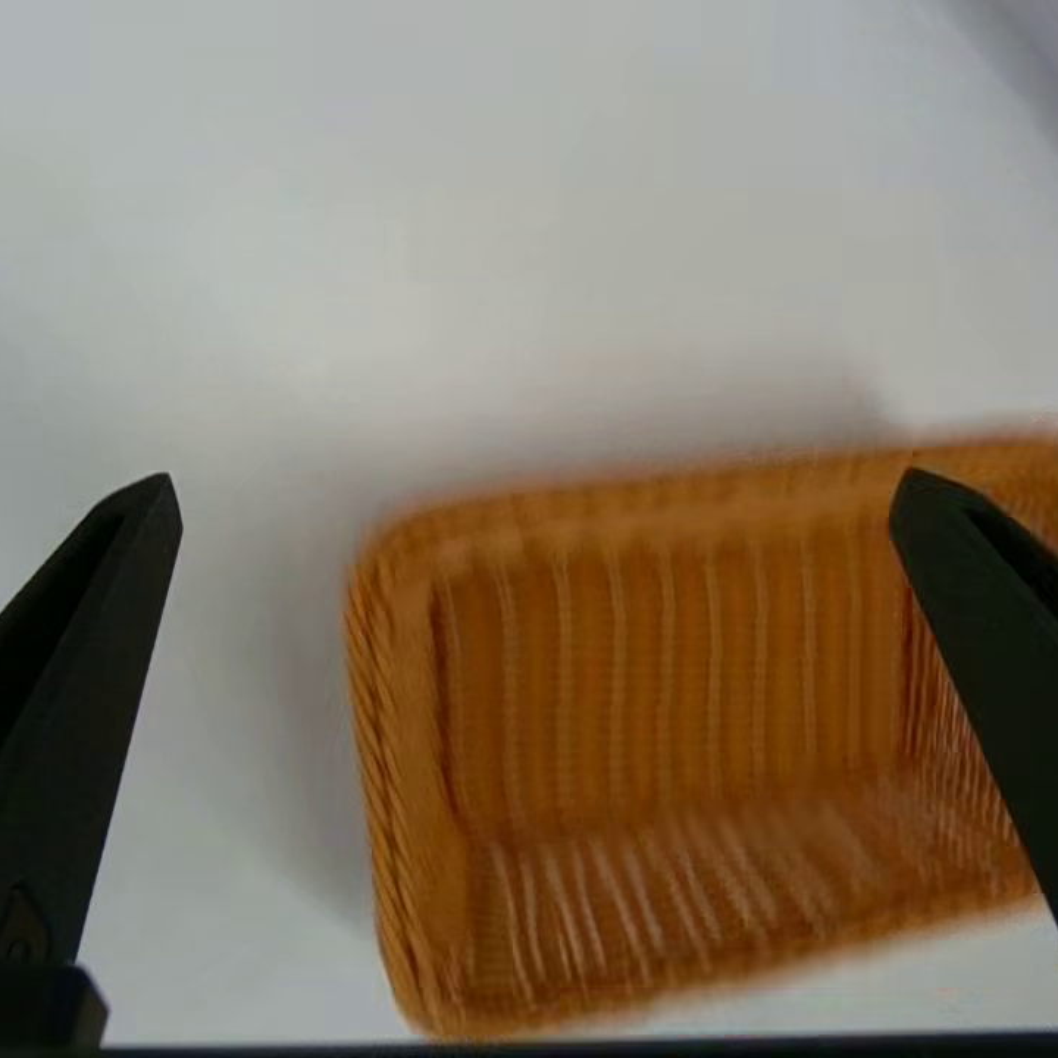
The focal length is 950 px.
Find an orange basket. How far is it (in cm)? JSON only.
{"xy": [684, 803], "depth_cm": 43.5}
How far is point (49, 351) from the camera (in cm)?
35.3
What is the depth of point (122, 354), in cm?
36.0
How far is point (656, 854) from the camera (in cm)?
41.7
